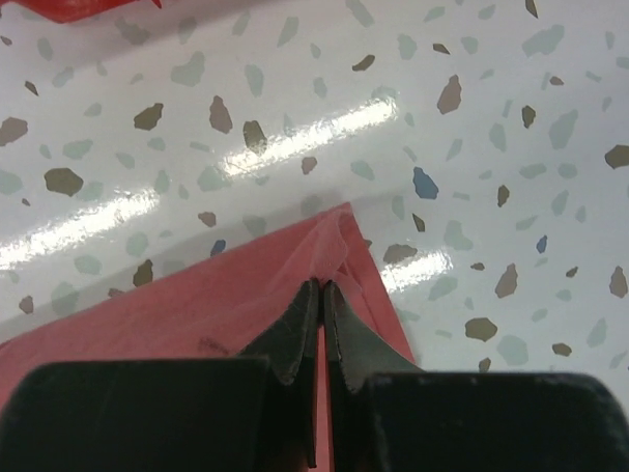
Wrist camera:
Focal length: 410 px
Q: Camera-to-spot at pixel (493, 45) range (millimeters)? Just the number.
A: 234
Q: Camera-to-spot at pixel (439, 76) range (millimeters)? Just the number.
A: 235
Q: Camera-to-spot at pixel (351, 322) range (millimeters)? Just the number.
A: 102
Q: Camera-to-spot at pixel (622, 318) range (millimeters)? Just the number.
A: 259
